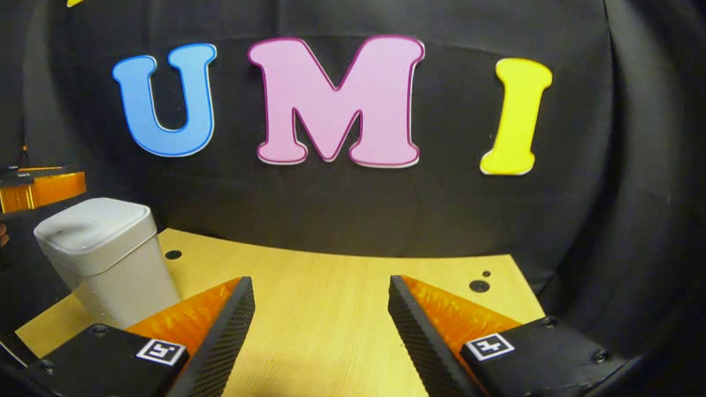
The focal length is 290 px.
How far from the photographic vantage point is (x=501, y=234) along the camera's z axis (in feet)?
2.304

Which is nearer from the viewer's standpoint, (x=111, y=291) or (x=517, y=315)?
(x=111, y=291)

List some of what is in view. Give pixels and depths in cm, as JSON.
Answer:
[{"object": "white desktop bin", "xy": [104, 262], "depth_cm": 31.0}, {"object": "wooden table", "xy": [321, 367], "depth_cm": 43.2}]

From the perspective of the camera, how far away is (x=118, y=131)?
0.592 metres

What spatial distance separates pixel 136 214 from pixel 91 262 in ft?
0.483

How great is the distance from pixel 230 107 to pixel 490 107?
1.927 ft

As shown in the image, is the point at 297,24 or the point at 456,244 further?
the point at 456,244

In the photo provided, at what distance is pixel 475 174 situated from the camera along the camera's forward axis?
2.026ft

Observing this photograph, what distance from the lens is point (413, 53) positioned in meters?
0.494

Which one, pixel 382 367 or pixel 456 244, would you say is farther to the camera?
pixel 456 244

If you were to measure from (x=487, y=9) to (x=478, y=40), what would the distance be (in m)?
0.094

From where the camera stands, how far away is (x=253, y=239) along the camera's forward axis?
785 mm

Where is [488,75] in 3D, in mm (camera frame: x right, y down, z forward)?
(303, -279, 504)

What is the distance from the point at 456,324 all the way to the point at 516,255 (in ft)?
2.621

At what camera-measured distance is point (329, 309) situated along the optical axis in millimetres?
585

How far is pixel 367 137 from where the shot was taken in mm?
586

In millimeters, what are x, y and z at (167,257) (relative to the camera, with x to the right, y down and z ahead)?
(-530, 219, 691)

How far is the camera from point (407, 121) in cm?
56.5
